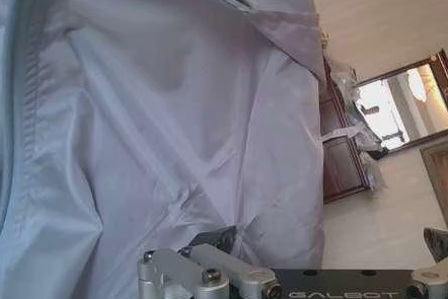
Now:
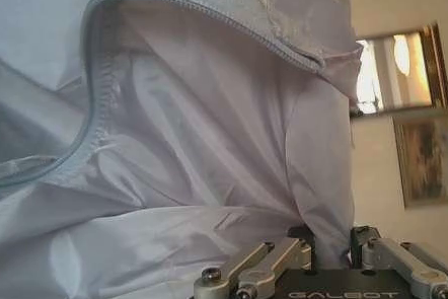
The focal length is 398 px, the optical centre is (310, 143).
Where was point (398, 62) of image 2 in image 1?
[415, 93]
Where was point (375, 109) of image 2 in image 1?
[401, 143]
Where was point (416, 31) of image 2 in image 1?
[425, 61]
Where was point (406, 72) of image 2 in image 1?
[425, 101]
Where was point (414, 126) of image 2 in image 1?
[442, 153]
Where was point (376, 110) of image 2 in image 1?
[402, 144]
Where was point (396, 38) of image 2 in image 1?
[408, 70]
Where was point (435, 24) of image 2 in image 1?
[441, 49]
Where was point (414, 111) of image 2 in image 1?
[439, 138]
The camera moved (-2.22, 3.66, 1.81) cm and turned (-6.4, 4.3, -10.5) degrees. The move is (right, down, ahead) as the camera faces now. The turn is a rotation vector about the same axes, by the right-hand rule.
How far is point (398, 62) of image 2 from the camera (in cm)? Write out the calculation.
Same point in image 1: (415, 93)
Lens distortion: small
Without the rotation = (415, 93) rotated by (6.4, -4.3, 10.5) degrees = (397, 66)
Shift in y = 66 - 62 = 4 px, too small to triangulate
Estimated depth ≈ 353.0 cm
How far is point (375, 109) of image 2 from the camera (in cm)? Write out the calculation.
Same point in image 1: (401, 143)
Lens distortion: small
Without the rotation = (401, 143) rotated by (6.4, -4.3, 10.5) degrees = (373, 113)
Shift in y = 113 - 109 = 4 px, too small to triangulate
Estimated depth ≈ 352.3 cm
